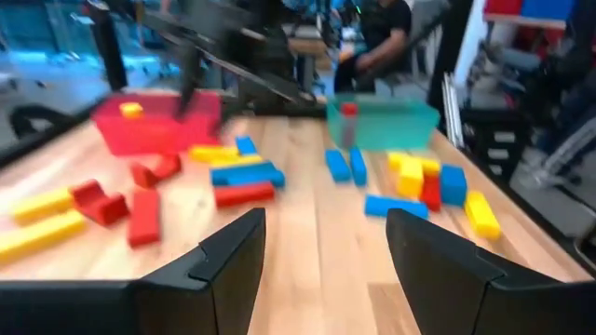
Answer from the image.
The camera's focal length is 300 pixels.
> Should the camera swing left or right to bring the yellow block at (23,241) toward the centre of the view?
Left.
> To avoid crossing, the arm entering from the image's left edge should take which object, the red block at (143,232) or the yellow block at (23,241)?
The yellow block.
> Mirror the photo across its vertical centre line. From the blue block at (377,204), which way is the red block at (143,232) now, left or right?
Right.
